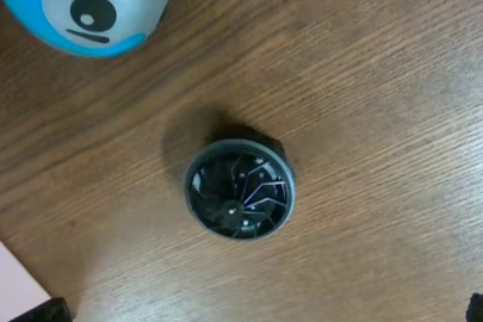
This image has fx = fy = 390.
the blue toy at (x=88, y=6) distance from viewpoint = 12.2 cm
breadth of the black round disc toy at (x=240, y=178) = 5.0 cm
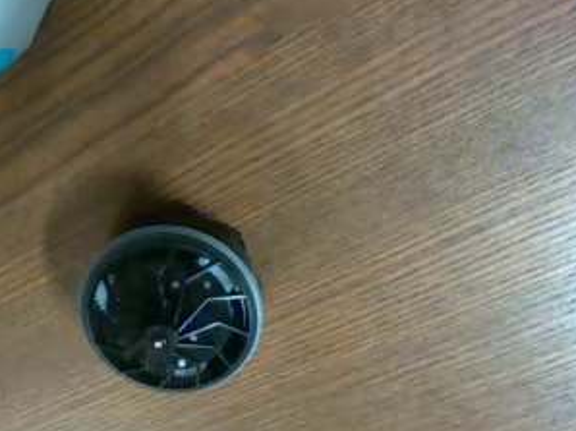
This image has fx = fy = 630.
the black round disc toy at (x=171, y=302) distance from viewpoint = 17.3 cm
